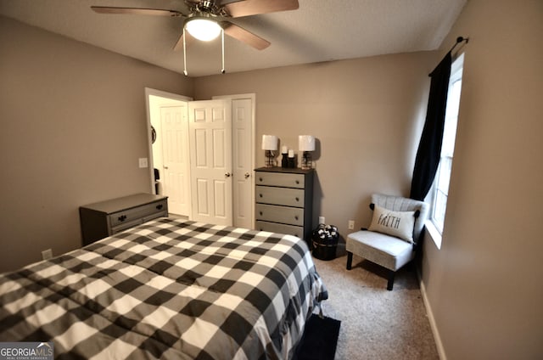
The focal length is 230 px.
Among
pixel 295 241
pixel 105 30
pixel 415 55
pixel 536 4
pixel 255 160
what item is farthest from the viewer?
pixel 255 160

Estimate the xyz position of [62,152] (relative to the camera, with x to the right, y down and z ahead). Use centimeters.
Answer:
(-212, -28, 233)

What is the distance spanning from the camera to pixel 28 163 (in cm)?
211

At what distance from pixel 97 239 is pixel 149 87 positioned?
2.03 m

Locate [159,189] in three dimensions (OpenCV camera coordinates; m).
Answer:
(-2.22, 0.19, 4.58)

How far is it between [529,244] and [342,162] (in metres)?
2.36

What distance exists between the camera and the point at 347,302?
215cm

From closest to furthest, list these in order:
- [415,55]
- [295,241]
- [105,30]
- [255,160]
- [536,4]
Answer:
1. [536,4]
2. [295,241]
3. [105,30]
4. [415,55]
5. [255,160]

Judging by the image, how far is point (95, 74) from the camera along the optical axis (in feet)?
8.35

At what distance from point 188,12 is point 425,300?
3.21 meters

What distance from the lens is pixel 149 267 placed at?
135 cm

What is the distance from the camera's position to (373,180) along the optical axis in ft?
9.85

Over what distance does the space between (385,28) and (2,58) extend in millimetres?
3322

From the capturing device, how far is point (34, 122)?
6.97ft

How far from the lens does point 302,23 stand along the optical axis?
79.7 inches

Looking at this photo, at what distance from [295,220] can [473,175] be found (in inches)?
76.9

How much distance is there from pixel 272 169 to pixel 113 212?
1.88m

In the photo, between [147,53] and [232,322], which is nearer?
[232,322]

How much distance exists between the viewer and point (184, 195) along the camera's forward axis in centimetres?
438

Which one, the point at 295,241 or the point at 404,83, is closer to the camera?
the point at 295,241

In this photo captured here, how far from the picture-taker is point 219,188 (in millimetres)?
3703

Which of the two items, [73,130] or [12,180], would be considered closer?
[12,180]

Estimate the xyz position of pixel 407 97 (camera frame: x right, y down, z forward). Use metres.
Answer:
(1.63, -0.99, 2.75)
